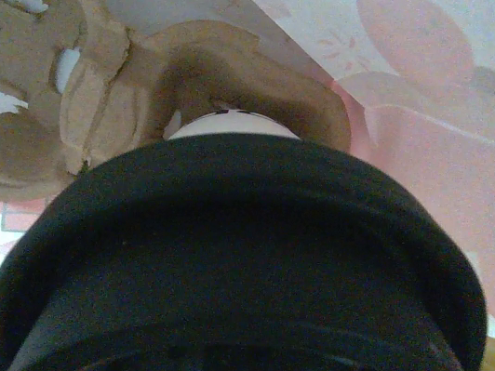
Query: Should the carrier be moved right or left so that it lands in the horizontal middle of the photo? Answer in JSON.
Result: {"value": "right"}
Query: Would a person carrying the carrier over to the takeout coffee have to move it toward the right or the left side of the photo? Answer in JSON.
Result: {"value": "right"}
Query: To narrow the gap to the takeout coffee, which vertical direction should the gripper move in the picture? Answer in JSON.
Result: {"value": "up"}
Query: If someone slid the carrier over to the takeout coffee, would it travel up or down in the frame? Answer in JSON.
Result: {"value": "down"}
